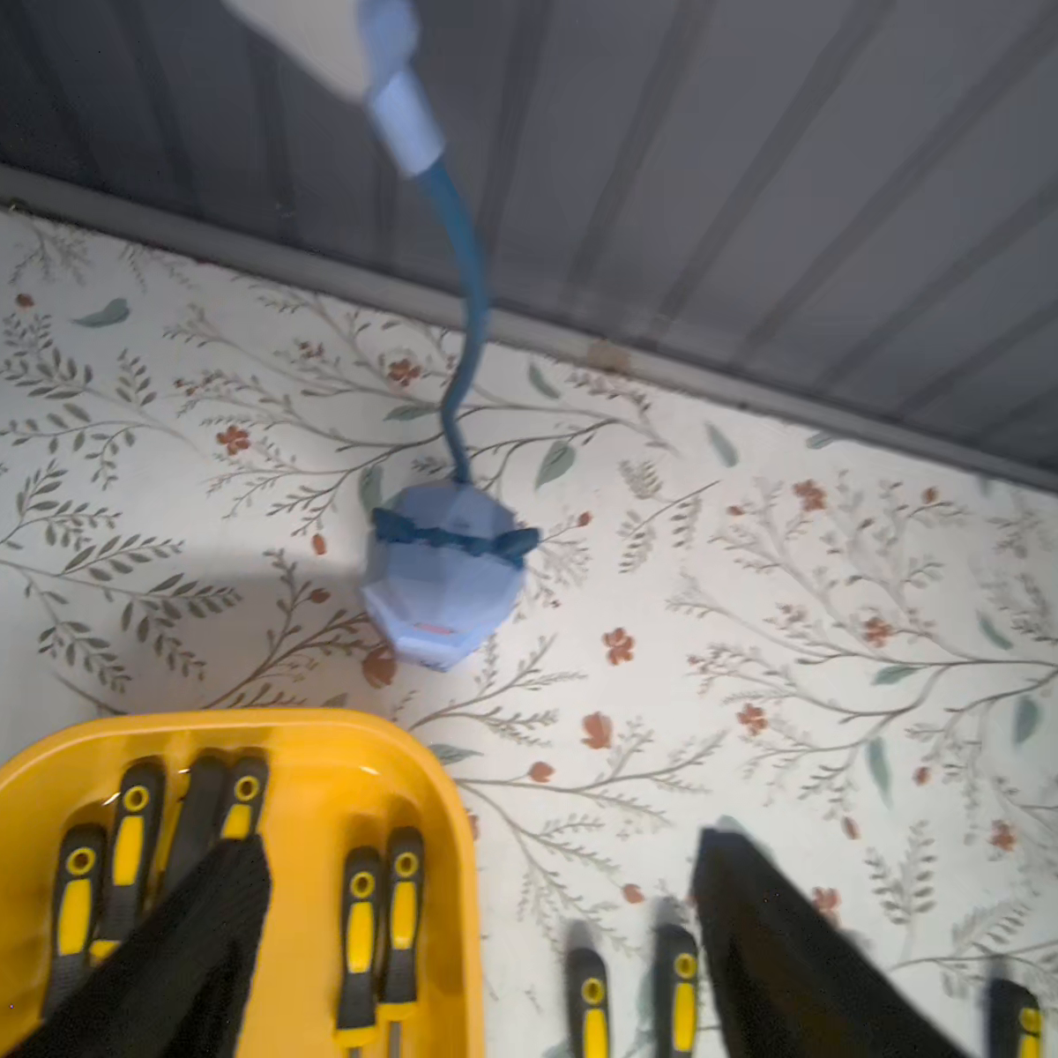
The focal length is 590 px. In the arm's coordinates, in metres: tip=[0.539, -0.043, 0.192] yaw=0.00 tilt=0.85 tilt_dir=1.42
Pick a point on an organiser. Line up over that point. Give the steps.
Organiser: pixel (359, 780)
Where the gripper would land: (407, 809)
Offset right in the picture ≈ -0.021 m
Offset up in the picture ≈ 0.011 m
Picture right, in the arm's axes = (cos(yaw), sin(yaw)) = (cos(0.00), sin(0.00)) = (1.000, 0.000)
Picture up, in the arm's axes = (-sin(yaw), cos(yaw)) = (0.000, 1.000)
Move = offset right × picture right + offset up × picture up = -0.021 × (1.000, 0.000) + 0.011 × (0.000, 1.000) = (-0.021, 0.011) m
New position = tip + move = (0.539, -0.043) + (-0.021, 0.011) = (0.518, -0.032) m
Length of the move = √((-0.021)² + 0.011²) = 0.024 m
Lined up to begin with (within 0.02 m)? 0.024 ≥ 0.02, so no
